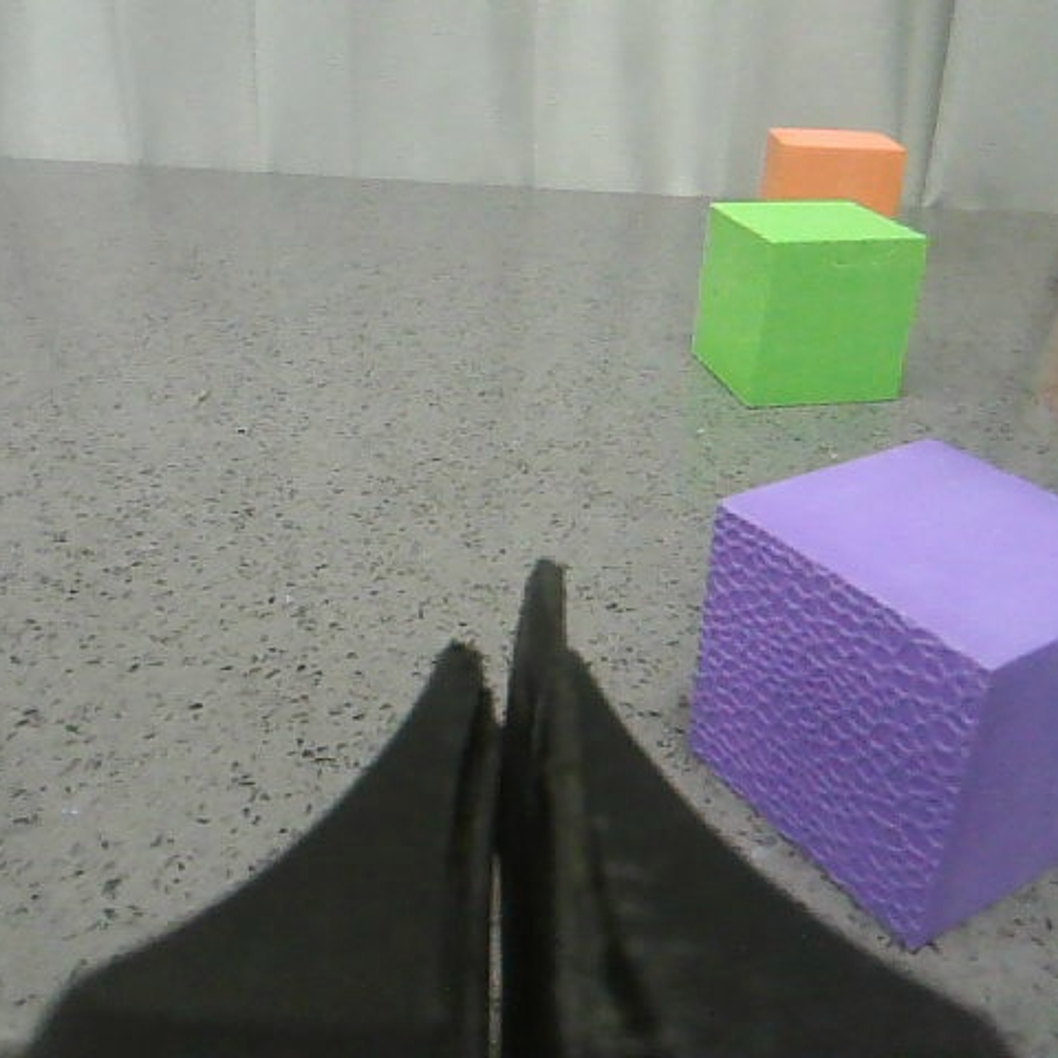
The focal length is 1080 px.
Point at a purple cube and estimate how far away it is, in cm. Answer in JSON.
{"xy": [940, 664], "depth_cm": 16.6}
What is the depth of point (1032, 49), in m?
0.67
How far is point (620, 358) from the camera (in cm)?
43.9
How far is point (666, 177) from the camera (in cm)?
72.7
